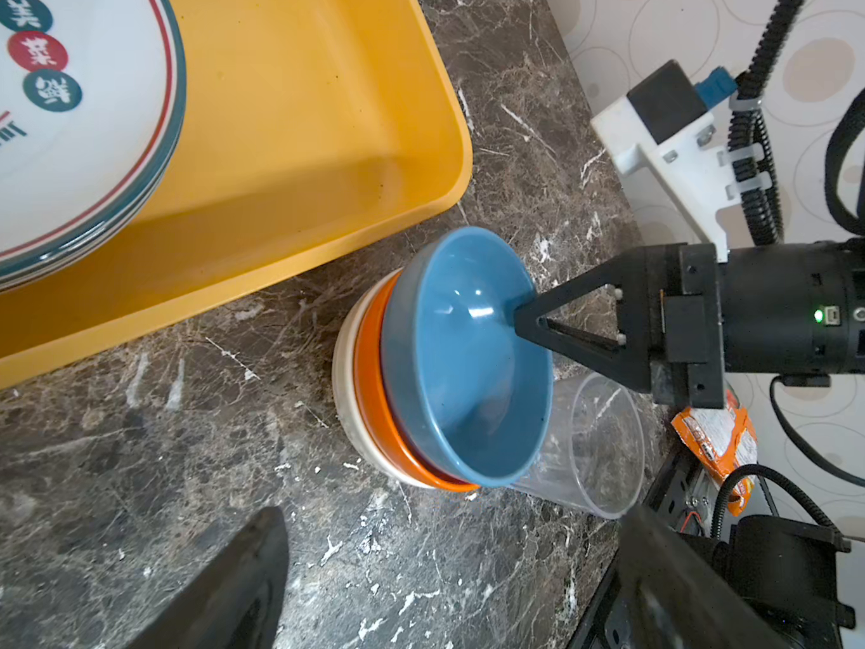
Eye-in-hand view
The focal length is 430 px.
Looking at the orange bowl at column 368, row 366 and the plate at column 17, row 54, the one closer to the robot's fingers is the orange bowl.
Right now, the yellow-orange plastic bin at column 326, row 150 is twenty-six centimetres from the gripper tips.
I need to move sideways to line up with the blue bowl at column 465, row 377, and the move is one centimetre right.
The blue bowl at column 465, row 377 lies ahead of the gripper tips, along the gripper axis, by thirteen centimetres.
